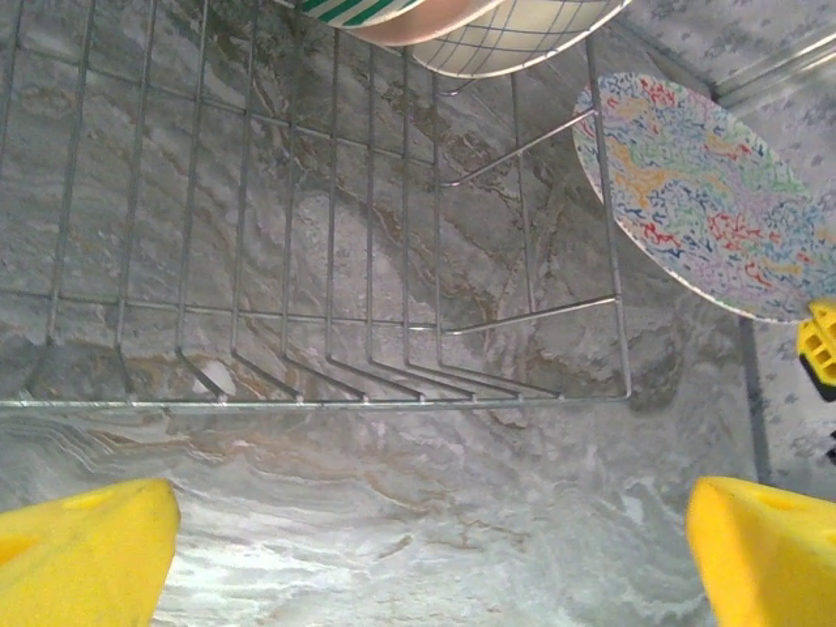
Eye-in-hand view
the mosaic plate at pixel (x=707, y=199) offset from the gripper tips along pointing direction - 34.2 cm
fingertip distance (the dish rack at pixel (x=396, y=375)) - 24.1 cm
the mosaic plate at pixel (x=707, y=199) lateral side relative to the gripper - right
